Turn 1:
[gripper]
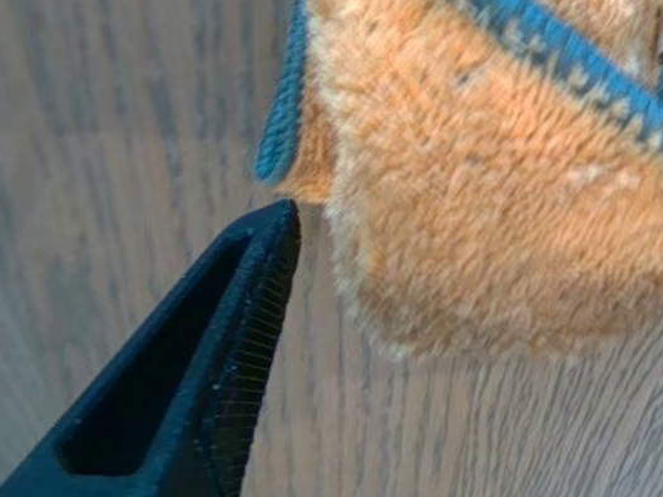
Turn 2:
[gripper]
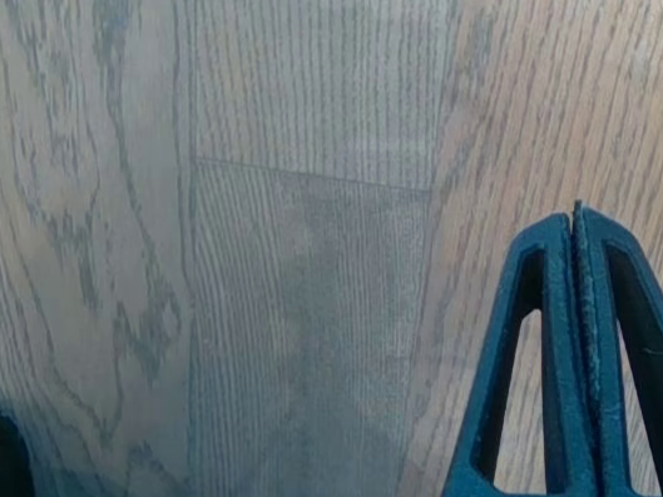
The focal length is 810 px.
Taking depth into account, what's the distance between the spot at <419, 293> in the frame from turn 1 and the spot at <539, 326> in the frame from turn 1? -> It's about 1.7 cm.
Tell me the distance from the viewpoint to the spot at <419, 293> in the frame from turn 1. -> Maybe 10.7 cm.
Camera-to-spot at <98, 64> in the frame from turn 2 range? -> I'd estimate 45.0 cm.
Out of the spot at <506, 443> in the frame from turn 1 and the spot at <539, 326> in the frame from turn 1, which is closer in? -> Pretty sure it's the spot at <539, 326> in the frame from turn 1.
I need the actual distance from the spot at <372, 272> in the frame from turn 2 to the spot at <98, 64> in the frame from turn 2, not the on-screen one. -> I'd say 17.7 cm.
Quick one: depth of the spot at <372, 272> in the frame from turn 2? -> Around 45.5 cm.
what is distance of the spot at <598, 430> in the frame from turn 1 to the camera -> The spot at <598, 430> in the frame from turn 1 sits about 26.6 cm away.
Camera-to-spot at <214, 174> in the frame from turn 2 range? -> Its depth is about 45.6 cm.
